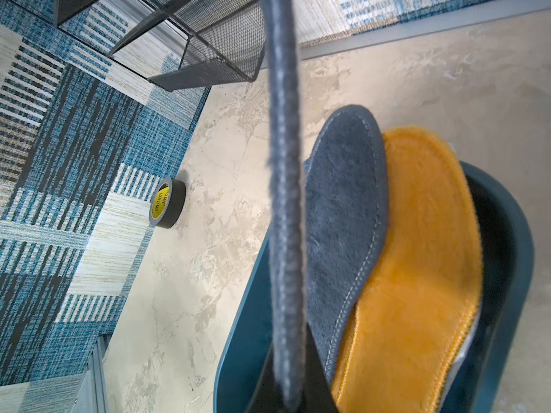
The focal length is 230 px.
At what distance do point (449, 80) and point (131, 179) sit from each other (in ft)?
2.19

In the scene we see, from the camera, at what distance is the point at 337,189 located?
0.18 metres

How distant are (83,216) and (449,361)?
713 mm

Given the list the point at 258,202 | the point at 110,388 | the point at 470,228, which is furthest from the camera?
the point at 110,388

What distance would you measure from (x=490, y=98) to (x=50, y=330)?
2.964ft

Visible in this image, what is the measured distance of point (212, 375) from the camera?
12.45 inches

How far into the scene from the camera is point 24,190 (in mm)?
512

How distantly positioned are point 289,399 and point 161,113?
685mm

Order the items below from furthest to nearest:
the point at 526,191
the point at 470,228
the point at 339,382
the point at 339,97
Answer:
1. the point at 339,97
2. the point at 339,382
3. the point at 526,191
4. the point at 470,228

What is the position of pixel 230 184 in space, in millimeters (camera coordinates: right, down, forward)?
(-75, -36, 411)

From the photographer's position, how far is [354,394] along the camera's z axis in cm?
16.9

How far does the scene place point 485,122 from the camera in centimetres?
17.2

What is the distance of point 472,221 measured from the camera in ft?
0.38

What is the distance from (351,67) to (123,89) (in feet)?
1.74

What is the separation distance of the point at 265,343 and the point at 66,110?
59.7 cm

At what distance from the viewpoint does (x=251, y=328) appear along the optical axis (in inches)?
8.68

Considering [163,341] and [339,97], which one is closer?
[339,97]

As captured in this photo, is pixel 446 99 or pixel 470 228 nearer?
pixel 470 228

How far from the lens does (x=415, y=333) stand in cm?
14.5

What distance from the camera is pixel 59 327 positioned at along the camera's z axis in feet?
2.01

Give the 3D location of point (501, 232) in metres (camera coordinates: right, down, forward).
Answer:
(0.115, 0.013, 0.111)

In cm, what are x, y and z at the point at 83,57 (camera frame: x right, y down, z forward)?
(-39.4, -28.8, 50.9)

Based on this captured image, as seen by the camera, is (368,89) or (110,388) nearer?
(368,89)
